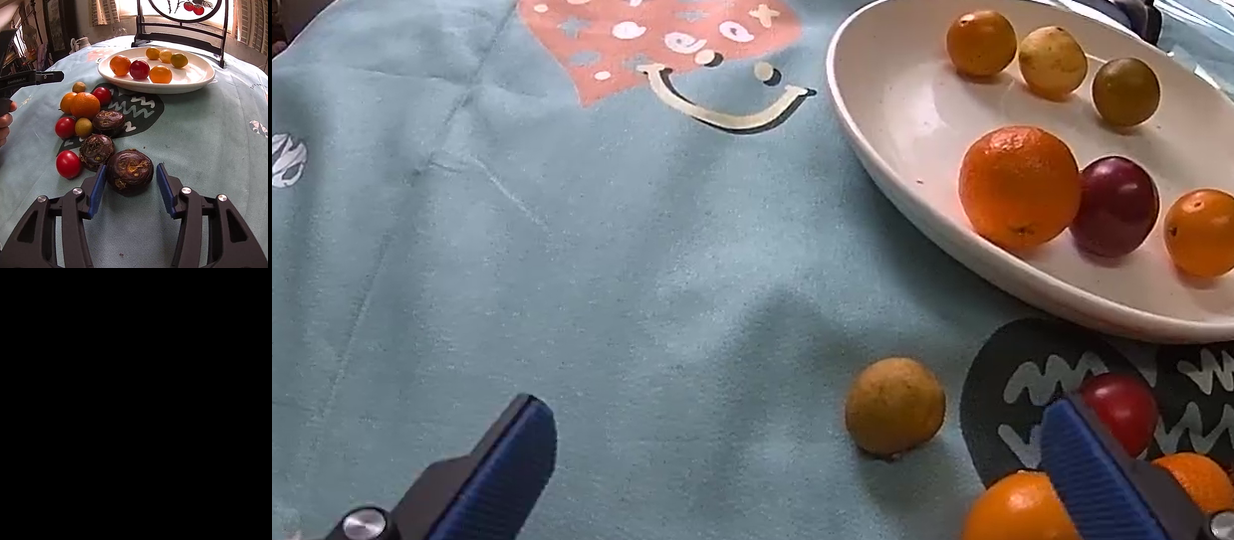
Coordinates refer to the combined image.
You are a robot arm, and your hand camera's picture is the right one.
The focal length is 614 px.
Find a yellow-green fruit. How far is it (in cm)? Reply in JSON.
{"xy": [892, 406], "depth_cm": 15.5}
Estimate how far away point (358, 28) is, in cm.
26.0
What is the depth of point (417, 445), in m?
0.139
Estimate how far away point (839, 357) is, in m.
0.183
